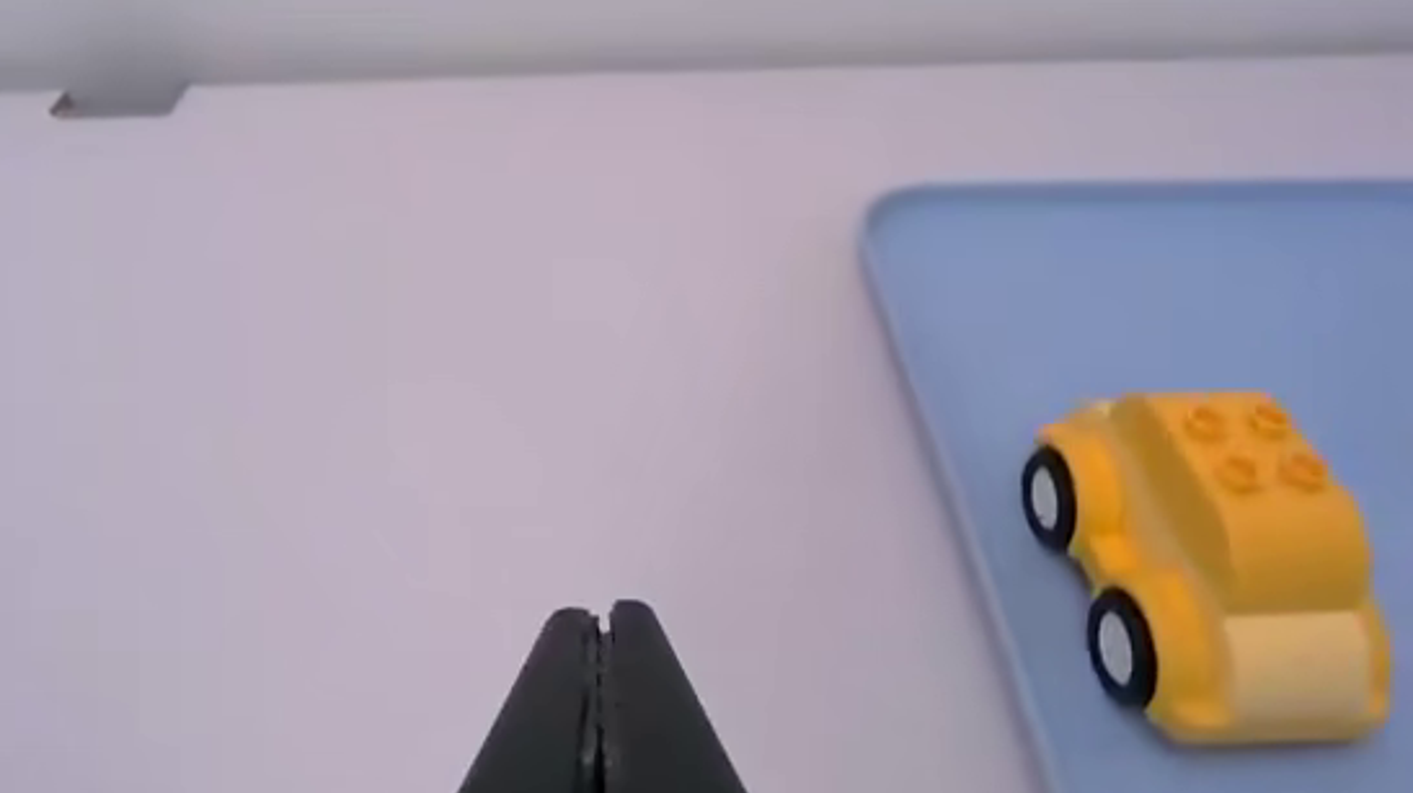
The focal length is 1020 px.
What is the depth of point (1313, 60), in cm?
54.2
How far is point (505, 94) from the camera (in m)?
0.526
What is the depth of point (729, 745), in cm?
25.3
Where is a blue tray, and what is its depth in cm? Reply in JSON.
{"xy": [918, 241], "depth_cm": 41.6}
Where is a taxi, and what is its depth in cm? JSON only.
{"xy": [1254, 525], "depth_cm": 23.3}
